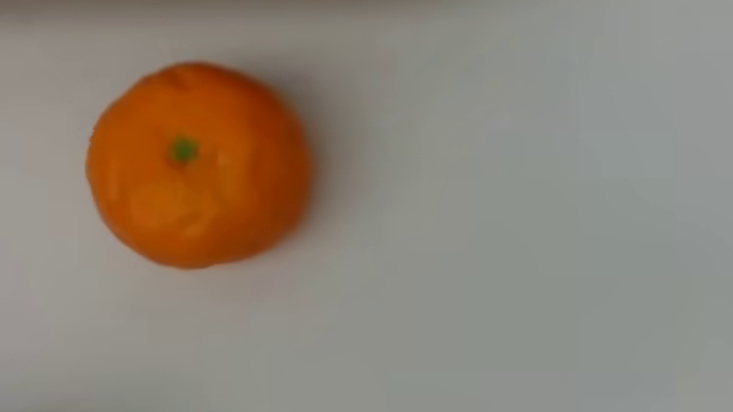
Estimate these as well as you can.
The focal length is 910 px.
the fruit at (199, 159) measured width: 2.9 in
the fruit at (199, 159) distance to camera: 12.0 in
